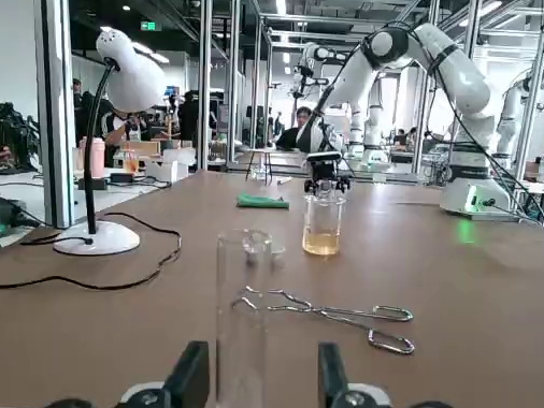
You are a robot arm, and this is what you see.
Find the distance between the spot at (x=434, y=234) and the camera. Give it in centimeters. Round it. 97 centimeters
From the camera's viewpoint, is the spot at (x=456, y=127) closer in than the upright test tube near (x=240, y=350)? no
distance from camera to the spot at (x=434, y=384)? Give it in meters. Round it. 0.36 meters
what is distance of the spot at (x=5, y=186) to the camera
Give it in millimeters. 1338 millimeters
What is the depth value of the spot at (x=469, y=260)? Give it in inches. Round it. 30 inches
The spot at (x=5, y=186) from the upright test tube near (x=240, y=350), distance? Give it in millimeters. 1460 millimeters
